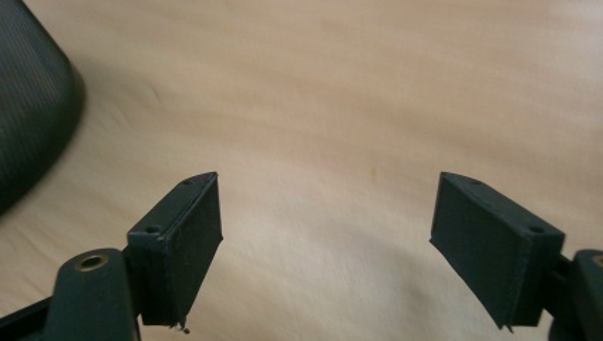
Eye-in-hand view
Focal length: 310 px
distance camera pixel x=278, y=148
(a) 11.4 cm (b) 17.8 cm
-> b
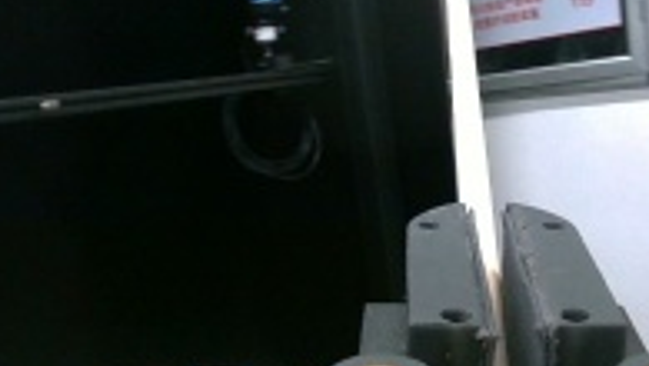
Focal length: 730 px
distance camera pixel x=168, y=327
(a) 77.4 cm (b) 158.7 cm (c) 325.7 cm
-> b
